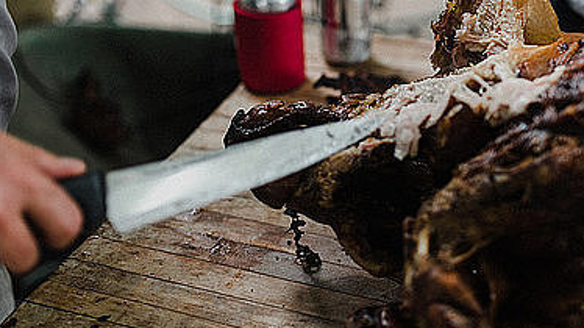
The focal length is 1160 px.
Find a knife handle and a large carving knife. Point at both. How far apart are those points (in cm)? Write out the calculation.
Knife handle: at (91, 224), depth ≈ 74.8 cm
Large carving knife: at (208, 174), depth ≈ 76.9 cm
Gap across the image ≈ 7.9 cm
Depth gap = 76.9 - 74.8 = 2.1 cm
Total distance = √(gap across the image² + depth gap²) = √(7.9² + 2.1²) = 8.2 cm
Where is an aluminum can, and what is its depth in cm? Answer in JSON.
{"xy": [269, 32], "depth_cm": 127.9}
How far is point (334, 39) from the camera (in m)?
1.36
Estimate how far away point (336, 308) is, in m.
0.93
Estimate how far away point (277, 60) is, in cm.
127.9
